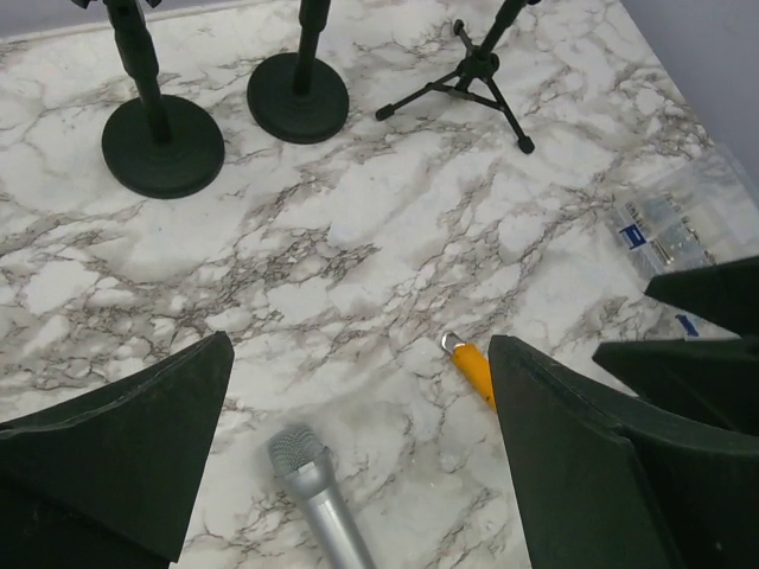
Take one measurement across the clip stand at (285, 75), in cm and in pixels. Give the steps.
Physical size ≈ 9.3 cm
Edges: (249, 83), (330, 67)
Size in the image = √((330 − 249)² + (83 − 67)²) = 83 px
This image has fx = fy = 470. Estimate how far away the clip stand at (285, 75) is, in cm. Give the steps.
Distance from the camera = focal length × physical size ÷ size in the image = 470 × 9.3 ÷ 83 = 52.7 cm
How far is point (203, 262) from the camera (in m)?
0.435
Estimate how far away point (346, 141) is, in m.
0.514
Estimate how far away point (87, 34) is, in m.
0.470
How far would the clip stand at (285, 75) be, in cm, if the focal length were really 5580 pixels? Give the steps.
Distance from the camera = focal length × physical size ÷ size in the image = 5580 × 9.3 ÷ 83 = 625.2 cm
